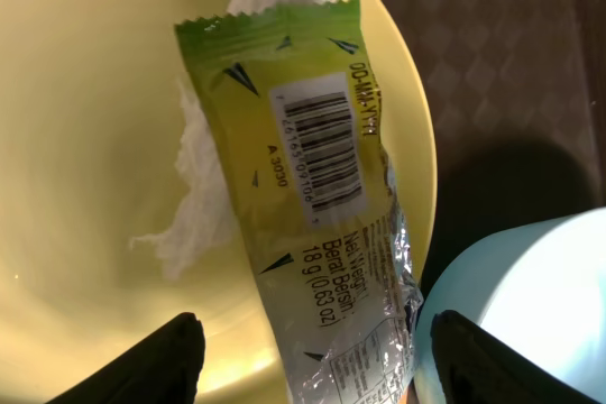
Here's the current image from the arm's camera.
[request] If the gripper moves 2 cm straight forward, do its fingertips overshoot the position level with the white scrap at <195, 213>?
[reply] Nope.
[request] Up or down: which image direction moves the gripper away from the green-and-yellow wrapper at <323, 213>?
[reply] down
[request] Are the gripper's fingertips right or left of the yellow plate at <54, 192> from this viewpoint?
[reply] right
[request] Compared with the green-and-yellow wrapper at <323, 213>, which side is the yellow plate at <54, 192> on in the image, left or right?
[reply] left
